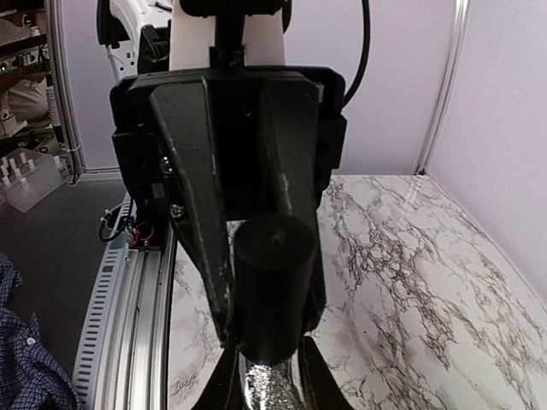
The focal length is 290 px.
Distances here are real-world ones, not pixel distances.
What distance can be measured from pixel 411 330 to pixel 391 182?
466mm

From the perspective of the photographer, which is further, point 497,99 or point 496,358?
point 497,99

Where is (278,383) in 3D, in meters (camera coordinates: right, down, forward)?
(0.003, 0.046, 0.065)

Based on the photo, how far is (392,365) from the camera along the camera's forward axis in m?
0.34

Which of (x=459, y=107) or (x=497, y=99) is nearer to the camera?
(x=497, y=99)

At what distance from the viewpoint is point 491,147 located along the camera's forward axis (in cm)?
58.9

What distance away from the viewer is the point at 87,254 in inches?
18.40

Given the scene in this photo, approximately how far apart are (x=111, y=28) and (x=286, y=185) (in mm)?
423

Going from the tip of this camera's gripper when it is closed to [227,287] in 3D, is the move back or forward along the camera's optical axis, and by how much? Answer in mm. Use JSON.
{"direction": "back", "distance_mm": 27}

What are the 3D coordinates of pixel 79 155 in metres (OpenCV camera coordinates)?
(-0.489, -0.122, 0.660)

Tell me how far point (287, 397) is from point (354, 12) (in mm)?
765

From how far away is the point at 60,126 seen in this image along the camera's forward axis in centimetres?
64.9

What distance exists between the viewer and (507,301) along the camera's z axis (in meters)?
0.42

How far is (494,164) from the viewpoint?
1.920ft

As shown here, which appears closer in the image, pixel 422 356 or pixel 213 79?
pixel 213 79

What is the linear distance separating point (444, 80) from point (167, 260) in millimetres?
865

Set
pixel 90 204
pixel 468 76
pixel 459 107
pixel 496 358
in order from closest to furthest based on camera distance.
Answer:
pixel 496 358 < pixel 90 204 < pixel 468 76 < pixel 459 107

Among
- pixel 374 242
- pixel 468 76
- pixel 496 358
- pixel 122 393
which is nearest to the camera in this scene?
pixel 122 393

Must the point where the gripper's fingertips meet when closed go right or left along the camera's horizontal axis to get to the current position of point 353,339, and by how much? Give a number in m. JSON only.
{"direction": "right", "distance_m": 0.122}

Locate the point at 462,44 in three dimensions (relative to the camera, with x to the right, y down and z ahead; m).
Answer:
(0.564, -0.452, 0.632)

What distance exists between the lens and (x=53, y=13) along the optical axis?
45.4cm

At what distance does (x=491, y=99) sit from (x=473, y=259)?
1.347 feet

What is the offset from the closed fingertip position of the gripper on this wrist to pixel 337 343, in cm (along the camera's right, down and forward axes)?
(9.7, 14.4, 27.6)

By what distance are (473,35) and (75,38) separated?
1020 mm

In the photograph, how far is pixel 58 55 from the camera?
1.663 ft

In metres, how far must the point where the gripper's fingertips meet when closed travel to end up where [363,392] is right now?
0.31

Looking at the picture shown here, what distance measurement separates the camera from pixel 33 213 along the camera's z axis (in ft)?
1.78
